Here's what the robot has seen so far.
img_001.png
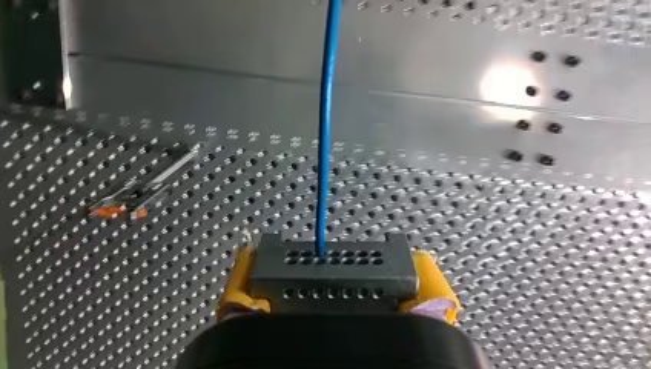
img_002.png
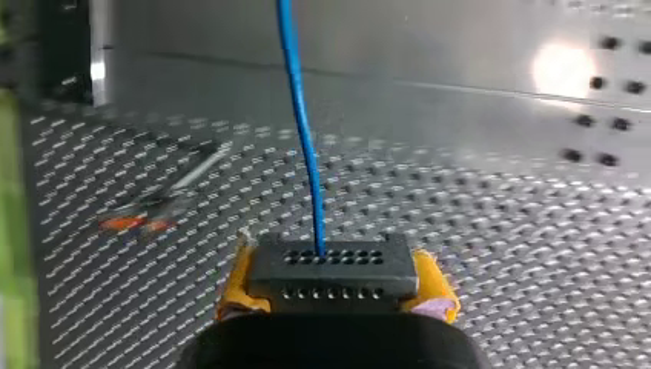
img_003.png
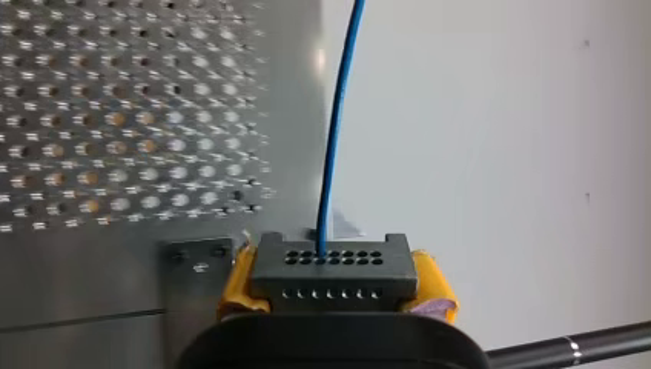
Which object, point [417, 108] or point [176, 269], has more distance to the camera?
point [417, 108]
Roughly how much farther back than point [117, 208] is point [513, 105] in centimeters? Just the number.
9.9
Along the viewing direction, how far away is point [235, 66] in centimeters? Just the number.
34.3
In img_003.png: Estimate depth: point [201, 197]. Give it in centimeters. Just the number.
34.2
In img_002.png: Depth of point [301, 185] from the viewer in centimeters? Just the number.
42.5
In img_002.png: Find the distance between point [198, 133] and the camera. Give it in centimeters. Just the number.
41.7
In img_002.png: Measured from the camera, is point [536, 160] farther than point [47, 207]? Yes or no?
no
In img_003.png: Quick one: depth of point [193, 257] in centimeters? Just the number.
33.7
